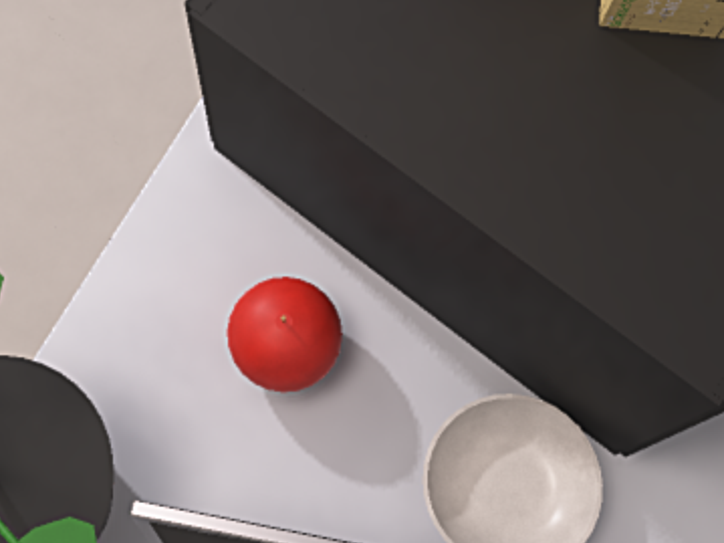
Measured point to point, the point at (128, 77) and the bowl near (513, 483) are 127.1 centimetres apart.
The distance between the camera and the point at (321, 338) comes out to 73.5 centimetres.
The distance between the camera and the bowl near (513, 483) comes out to 77.5 centimetres.
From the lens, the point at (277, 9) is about 64.7 centimetres away.
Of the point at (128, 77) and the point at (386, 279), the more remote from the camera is the point at (128, 77).
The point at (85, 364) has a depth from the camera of 78.6 centimetres.
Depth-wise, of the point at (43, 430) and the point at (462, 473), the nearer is the point at (43, 430).
